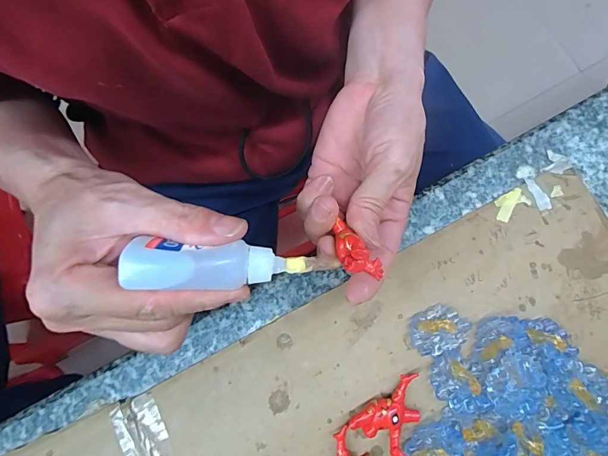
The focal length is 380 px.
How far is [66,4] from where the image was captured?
0.176m

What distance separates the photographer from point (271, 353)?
26.0 cm

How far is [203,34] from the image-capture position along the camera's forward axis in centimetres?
20.8

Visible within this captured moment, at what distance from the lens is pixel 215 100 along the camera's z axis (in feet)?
0.880

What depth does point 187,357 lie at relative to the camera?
273 mm

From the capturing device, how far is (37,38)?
0.620 feet

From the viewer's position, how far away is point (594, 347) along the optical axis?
23.0 centimetres

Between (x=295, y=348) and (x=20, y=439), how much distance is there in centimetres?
18.8

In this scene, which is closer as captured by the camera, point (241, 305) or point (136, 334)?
point (136, 334)

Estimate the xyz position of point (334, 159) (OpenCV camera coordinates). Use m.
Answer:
(0.020, -0.043, 0.235)

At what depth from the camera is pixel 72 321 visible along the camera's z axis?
0.597 feet

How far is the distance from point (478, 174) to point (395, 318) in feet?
0.393

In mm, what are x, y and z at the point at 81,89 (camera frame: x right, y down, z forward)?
(-123, -79, 223)

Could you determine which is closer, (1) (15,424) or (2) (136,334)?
(2) (136,334)

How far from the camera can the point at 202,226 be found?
0.176m

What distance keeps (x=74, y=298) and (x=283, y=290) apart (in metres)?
0.129

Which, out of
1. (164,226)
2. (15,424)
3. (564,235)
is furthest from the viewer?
(15,424)

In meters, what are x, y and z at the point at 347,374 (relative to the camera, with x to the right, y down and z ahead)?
(0.030, 0.095, 0.252)

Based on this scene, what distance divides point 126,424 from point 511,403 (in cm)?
24.0

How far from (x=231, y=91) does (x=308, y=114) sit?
127 mm

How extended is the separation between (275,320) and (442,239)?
0.418 ft

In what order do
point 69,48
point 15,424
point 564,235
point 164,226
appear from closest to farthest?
point 164,226 < point 69,48 < point 564,235 < point 15,424
